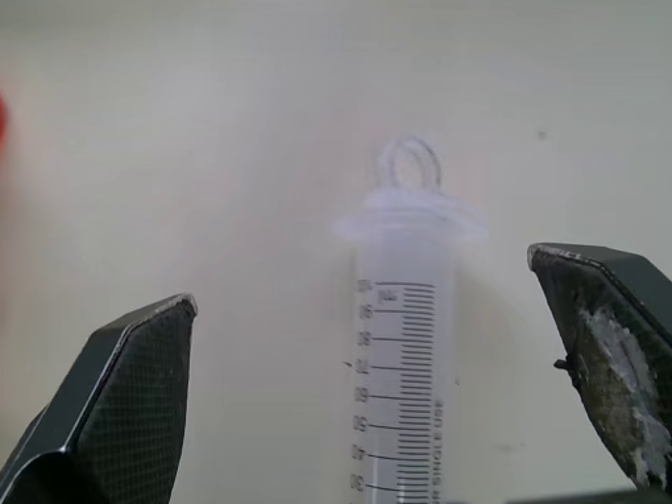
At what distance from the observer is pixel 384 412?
170mm

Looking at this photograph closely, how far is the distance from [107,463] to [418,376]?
122 millimetres

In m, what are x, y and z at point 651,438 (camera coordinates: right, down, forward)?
(0.040, 0.024, 0.067)

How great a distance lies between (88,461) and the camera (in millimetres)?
60

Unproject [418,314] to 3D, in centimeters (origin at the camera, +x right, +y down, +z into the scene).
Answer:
(2.8, 2.1, 17.6)

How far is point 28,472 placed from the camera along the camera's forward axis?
5.5cm

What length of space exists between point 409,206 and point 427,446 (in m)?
0.08

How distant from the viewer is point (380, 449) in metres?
0.17

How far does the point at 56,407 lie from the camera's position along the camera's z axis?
0.206 ft

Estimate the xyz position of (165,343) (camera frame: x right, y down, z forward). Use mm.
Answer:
(-29, 15, 86)

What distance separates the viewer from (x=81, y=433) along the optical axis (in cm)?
5.9

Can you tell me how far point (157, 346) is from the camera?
0.08 meters

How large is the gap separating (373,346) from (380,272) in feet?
0.08

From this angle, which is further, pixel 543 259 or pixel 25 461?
pixel 543 259

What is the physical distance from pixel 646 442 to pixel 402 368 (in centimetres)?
10.7

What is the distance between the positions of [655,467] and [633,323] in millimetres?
18

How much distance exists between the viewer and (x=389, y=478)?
165mm

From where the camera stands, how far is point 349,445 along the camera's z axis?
16.9cm
